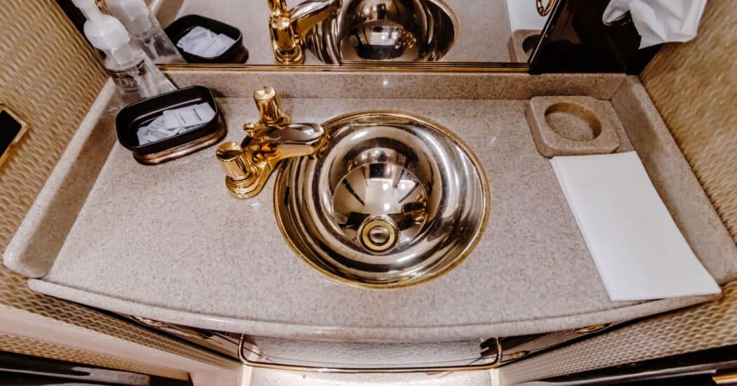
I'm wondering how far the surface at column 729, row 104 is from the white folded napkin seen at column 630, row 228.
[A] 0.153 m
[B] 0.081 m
A

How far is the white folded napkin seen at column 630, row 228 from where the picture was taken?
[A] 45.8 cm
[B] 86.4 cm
A

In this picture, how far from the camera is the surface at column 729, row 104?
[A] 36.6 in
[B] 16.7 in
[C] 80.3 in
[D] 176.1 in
B

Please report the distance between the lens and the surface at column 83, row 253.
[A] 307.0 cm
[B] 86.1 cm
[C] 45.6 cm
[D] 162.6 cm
C

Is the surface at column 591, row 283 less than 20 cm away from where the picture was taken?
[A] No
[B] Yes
A

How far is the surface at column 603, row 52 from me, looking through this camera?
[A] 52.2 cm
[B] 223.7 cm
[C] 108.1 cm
A

